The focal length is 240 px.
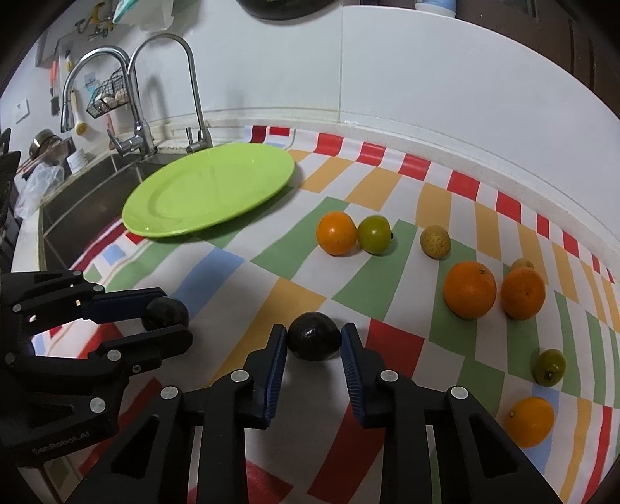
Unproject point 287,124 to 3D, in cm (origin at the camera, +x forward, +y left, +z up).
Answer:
(35.0, 4.4, 23.9)

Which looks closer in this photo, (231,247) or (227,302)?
(227,302)

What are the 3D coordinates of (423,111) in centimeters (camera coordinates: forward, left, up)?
(25.2, -15.0, 21.4)

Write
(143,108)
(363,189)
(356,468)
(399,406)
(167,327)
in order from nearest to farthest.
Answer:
(399,406) < (356,468) < (167,327) < (363,189) < (143,108)

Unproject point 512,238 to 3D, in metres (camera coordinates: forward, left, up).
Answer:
(0.205, -0.230, 0.033)

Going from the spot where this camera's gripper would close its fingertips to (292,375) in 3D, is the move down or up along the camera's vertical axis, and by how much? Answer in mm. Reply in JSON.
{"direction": "down", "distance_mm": 23}

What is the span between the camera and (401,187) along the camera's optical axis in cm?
26.3

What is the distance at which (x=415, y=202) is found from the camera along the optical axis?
0.790 feet

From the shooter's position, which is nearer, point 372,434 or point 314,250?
point 372,434

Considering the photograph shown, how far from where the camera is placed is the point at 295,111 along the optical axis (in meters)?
0.341

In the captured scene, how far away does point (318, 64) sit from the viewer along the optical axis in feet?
0.870

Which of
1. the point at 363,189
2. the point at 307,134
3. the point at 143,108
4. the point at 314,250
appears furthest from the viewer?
the point at 143,108

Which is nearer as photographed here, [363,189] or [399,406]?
[399,406]

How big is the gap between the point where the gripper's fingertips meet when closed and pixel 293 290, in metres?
0.041

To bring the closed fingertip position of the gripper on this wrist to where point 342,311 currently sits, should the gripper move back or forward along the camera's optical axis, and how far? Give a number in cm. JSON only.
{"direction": "forward", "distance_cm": 2.1}

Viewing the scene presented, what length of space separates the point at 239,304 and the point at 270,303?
2.1cm

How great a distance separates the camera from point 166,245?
19.5 cm

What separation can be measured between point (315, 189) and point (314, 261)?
11.0 centimetres

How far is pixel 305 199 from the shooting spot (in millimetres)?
240

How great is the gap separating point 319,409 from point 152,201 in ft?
0.948

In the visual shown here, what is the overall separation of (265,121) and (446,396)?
446 millimetres

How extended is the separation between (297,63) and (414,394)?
0.423 meters

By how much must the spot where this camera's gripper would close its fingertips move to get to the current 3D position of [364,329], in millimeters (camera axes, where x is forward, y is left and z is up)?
(12, -30, -2)

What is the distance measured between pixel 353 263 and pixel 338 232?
0.027 metres

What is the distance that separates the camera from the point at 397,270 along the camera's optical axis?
174mm

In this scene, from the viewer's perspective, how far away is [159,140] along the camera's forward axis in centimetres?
51.7

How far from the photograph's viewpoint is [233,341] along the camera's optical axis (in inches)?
5.33
